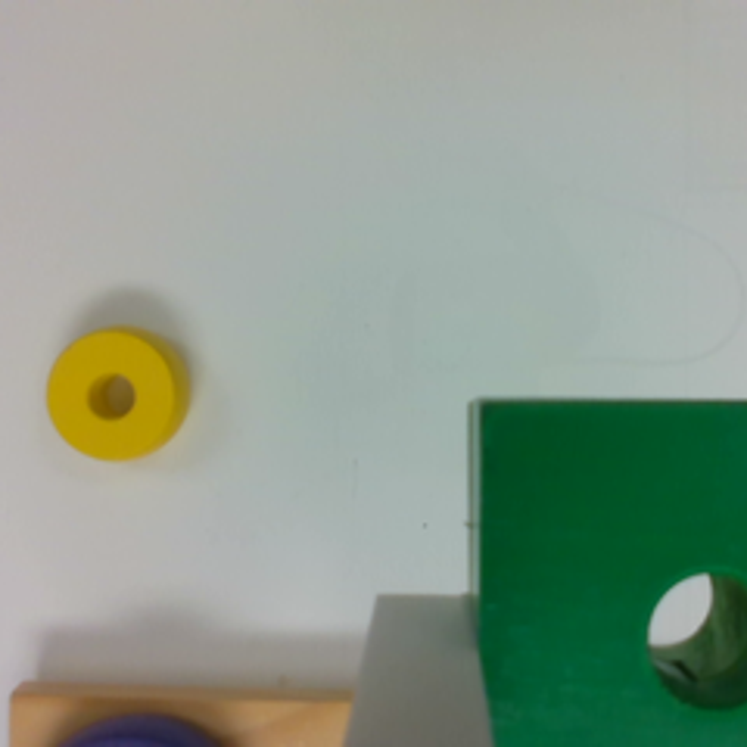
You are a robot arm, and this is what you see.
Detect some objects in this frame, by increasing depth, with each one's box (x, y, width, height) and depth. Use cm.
- wooden board: [9, 682, 343, 65]; 33.0 cm
- yellow ring: [47, 327, 143, 134]; 33.5 cm

